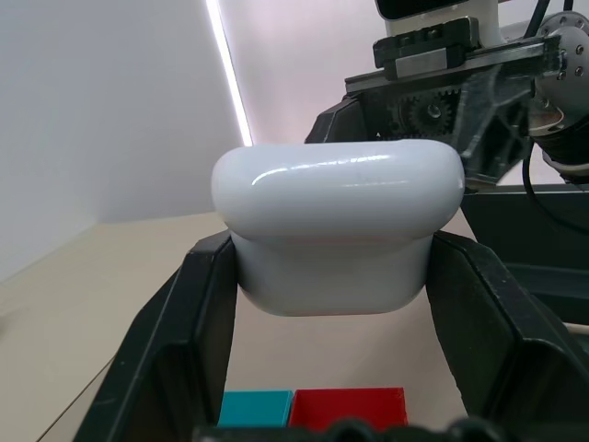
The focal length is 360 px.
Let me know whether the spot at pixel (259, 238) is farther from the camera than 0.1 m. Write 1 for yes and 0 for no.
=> 0
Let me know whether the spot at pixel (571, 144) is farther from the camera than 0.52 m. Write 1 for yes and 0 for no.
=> 0
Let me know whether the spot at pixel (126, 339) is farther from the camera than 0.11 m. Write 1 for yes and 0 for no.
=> 0
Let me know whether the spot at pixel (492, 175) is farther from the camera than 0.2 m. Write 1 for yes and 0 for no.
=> 0
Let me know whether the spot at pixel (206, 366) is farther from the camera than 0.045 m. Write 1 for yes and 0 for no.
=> 1
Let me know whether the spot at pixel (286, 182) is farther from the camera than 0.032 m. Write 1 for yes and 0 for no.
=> 1
